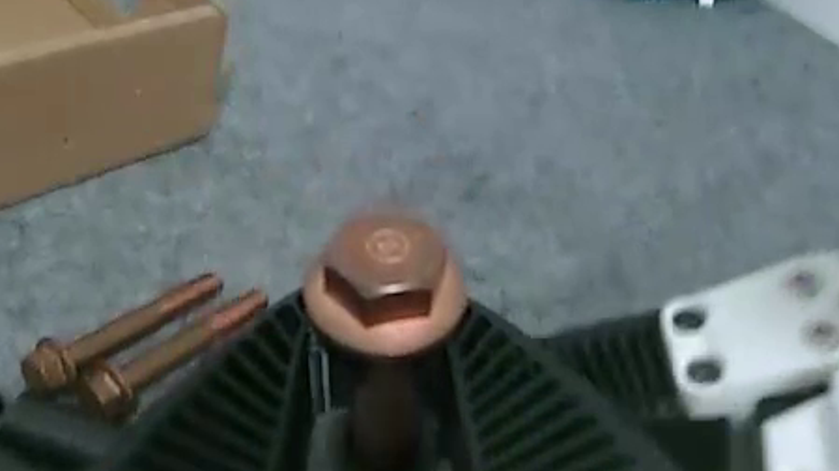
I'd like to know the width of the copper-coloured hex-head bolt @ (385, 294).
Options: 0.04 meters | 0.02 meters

0.02 meters

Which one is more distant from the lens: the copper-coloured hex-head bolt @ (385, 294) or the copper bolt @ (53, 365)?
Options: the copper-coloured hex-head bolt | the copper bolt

the copper bolt

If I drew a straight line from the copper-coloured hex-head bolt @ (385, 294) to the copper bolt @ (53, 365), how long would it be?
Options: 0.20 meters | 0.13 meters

0.20 meters

